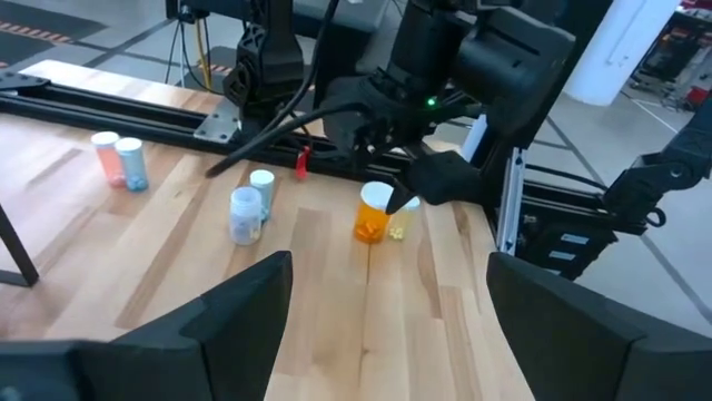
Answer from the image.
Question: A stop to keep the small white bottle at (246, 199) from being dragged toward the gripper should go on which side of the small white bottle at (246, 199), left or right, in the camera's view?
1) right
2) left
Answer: 1

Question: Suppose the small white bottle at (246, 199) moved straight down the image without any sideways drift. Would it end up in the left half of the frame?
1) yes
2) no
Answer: 1

